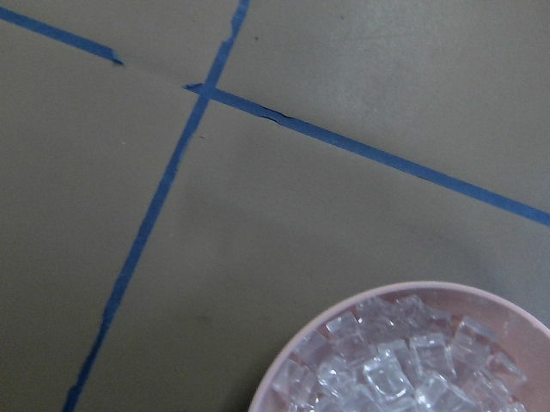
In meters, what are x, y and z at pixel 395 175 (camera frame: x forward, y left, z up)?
(0.324, -0.097, 0.024)

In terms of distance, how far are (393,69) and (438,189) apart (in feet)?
0.35

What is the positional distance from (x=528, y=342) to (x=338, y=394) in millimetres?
119

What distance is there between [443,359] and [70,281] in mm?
279

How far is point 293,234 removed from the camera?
31.8cm

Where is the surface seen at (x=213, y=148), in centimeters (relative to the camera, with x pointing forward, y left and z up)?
(32.3, 5.1, 4.5)

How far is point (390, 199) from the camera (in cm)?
32.2

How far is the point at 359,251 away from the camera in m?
0.32

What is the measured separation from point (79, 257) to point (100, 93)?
0.441 feet

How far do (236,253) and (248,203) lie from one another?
4.1 centimetres

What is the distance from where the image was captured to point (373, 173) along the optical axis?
324mm

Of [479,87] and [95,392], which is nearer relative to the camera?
[95,392]

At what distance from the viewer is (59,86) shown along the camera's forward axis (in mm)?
326

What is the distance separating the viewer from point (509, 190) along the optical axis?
324mm

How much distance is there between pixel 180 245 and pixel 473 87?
0.903ft

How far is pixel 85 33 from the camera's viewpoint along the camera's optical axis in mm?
331

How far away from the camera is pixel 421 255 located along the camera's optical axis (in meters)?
0.32

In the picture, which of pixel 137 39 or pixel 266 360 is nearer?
pixel 266 360

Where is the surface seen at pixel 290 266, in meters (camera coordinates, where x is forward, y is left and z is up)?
(0.316, -0.012, -0.049)

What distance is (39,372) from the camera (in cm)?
30.6

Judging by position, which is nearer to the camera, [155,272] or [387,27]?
[155,272]
